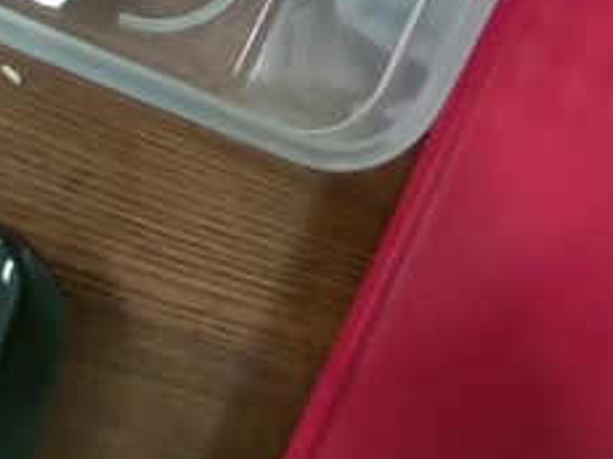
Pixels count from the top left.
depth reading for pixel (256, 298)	9.8 in.
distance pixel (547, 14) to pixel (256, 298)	4.8 in.
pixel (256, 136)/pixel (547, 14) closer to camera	Pixel (256, 136).
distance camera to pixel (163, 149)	9.2 in.
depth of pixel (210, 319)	9.7 in.
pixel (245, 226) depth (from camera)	9.6 in.
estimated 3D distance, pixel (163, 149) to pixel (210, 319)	2.0 in.
